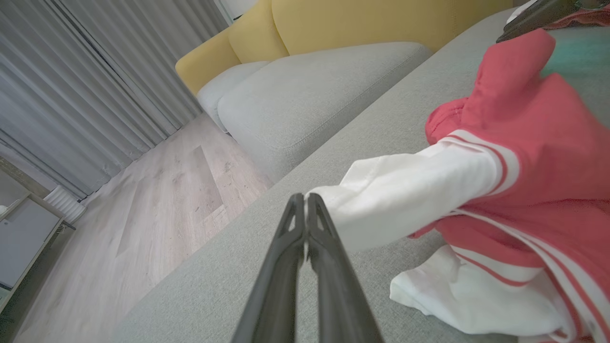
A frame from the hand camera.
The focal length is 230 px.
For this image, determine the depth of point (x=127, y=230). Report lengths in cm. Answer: Point (x=127, y=230) sits about 152.4 centimetres away.
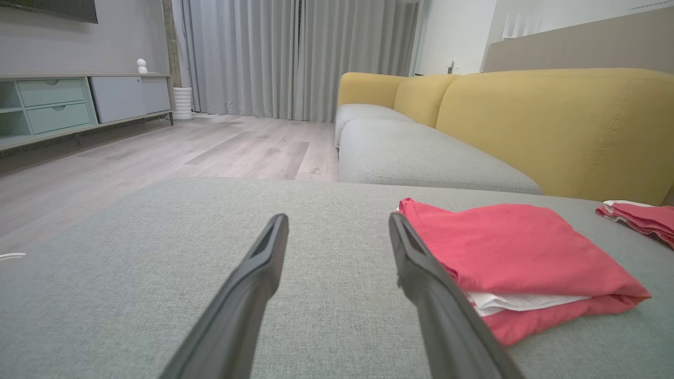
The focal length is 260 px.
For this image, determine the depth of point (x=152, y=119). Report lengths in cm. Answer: Point (x=152, y=119) sits about 274.5 centimetres away.
